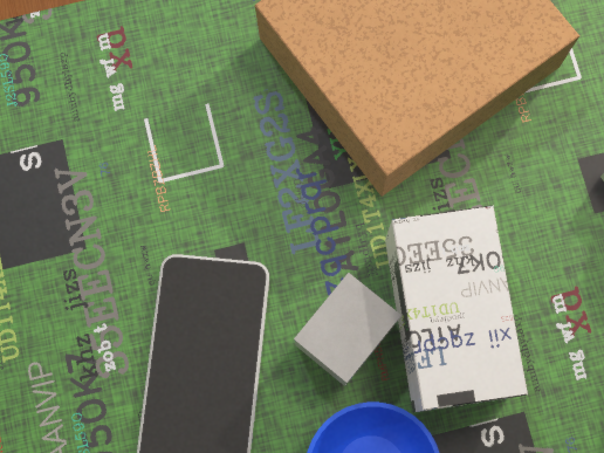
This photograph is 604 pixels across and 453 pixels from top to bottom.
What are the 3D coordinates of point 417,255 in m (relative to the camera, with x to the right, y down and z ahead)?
(0.074, 0.019, 0.669)

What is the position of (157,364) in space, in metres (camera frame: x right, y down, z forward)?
(-0.100, 0.095, 0.725)

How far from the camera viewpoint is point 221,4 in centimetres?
78.4

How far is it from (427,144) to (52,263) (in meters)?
0.279

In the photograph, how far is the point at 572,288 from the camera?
2.421 ft

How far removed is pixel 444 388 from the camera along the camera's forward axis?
0.653 m

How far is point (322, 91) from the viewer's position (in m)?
0.703

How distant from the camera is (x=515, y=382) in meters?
0.653

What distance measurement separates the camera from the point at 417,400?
67.9 centimetres

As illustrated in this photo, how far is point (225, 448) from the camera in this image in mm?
713

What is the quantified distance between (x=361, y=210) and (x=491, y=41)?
0.488ft

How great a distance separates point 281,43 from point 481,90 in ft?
0.459

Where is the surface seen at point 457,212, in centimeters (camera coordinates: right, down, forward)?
(10.0, -0.9, 67.4)

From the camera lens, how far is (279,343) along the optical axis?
734 mm

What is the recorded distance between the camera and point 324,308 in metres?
0.684

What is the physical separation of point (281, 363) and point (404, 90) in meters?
0.206

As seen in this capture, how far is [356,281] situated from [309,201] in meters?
0.091
